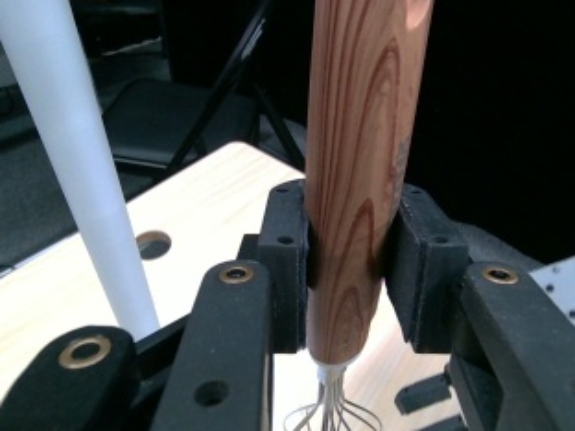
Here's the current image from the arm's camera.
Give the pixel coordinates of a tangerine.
not in the image
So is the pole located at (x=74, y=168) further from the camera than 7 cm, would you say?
yes
